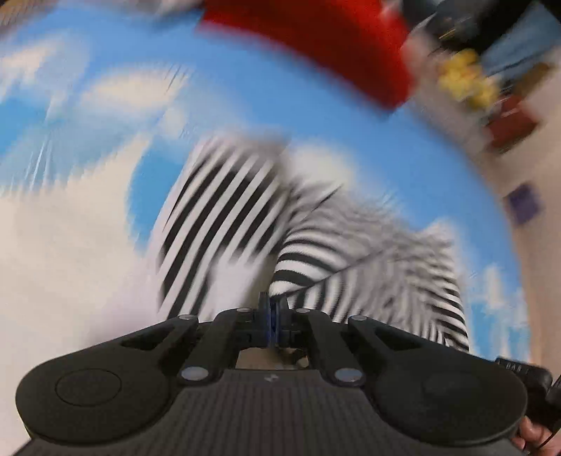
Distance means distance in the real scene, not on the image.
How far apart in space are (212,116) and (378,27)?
1.410 feet

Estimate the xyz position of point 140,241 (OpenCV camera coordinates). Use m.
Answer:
(-0.115, 0.004, 0.204)

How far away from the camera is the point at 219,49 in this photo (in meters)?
0.403

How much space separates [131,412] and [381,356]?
0.220 ft

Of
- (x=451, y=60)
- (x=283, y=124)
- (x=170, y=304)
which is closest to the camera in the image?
(x=170, y=304)

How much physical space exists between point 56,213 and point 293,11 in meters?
0.574

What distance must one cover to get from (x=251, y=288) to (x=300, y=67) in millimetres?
512

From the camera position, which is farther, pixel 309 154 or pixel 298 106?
pixel 298 106

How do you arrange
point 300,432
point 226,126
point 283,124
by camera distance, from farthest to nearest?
point 283,124, point 226,126, point 300,432

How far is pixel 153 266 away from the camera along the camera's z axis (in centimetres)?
19.9

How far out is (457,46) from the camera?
1184mm

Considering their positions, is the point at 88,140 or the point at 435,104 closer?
the point at 88,140

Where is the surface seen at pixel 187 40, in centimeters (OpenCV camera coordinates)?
(-16.8, -37.7, 37.9)

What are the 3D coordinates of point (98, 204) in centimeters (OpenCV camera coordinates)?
(-16.0, -3.0, 19.8)

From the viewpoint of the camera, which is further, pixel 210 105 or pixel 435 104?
pixel 435 104

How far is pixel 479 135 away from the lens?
991mm

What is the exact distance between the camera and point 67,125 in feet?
0.687

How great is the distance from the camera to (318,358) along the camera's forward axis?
7.0cm

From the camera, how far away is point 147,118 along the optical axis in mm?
262

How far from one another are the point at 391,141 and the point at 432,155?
0.216 metres

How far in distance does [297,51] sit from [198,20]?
0.255 m

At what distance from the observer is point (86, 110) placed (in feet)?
0.749

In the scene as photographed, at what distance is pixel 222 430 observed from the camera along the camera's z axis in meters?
0.041
